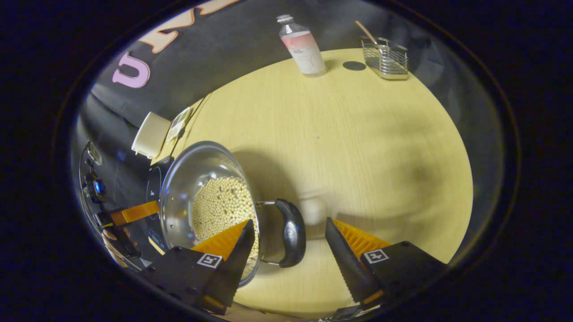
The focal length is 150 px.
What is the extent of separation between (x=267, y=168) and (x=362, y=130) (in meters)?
0.168

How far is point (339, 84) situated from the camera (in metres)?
0.239

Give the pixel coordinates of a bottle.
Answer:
(304,47)

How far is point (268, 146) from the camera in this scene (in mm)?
253

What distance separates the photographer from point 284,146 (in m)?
0.240

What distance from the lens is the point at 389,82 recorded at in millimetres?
194

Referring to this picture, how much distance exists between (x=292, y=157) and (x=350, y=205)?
0.392 feet

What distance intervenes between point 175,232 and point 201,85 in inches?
21.45

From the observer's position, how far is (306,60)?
221mm

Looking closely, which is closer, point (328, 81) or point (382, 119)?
point (382, 119)

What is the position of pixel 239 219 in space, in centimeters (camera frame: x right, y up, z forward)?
(-8.0, -10.6, 22.0)

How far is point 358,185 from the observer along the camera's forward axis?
17.6 centimetres

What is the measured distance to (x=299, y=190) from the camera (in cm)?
20.6

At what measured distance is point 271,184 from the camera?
22.6 centimetres

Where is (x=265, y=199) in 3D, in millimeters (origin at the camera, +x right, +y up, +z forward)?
(-34, -63, 220)

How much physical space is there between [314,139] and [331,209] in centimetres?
12.2

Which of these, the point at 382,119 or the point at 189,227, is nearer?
the point at 382,119

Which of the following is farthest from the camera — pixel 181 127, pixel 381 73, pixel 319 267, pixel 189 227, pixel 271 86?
pixel 181 127
